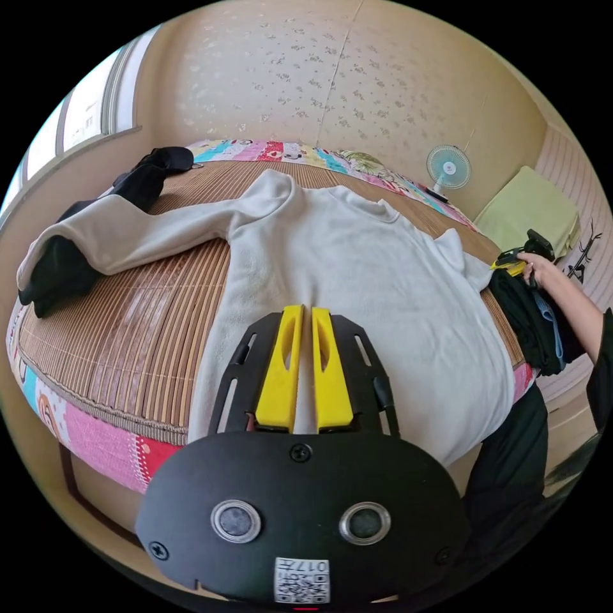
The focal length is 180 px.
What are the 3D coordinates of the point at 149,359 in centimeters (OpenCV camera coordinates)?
(-17.7, 5.2, 15.0)

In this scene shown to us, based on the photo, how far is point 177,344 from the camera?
0.171 m

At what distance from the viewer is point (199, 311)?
0.665 feet

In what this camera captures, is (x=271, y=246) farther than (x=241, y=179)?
No

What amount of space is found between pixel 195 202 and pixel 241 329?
0.433 m

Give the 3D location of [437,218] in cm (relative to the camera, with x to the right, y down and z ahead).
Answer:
(72.3, -53.1, 78.3)

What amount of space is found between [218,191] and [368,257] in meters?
0.470

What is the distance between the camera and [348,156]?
1.211 meters

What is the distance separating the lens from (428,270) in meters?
0.356

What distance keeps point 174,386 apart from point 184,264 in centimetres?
19.1

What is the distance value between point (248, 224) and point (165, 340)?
0.213 meters

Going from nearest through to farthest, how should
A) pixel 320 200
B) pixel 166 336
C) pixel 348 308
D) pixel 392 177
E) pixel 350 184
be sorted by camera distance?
pixel 166 336, pixel 348 308, pixel 320 200, pixel 350 184, pixel 392 177

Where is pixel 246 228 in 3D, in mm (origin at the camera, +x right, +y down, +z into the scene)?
(-101, -135, 261)

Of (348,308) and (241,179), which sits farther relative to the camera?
(241,179)

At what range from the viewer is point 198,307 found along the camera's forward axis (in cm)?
20.6

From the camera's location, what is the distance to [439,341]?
0.798 feet

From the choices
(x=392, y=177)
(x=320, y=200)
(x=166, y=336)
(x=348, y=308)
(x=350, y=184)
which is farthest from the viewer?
(x=392, y=177)

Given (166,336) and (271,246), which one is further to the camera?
(271,246)

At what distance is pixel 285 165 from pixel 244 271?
82.5 cm

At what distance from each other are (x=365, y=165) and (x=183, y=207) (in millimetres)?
1457

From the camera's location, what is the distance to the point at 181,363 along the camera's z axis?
6.30 inches

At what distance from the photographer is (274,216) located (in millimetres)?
302

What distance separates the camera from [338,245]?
12.69 inches
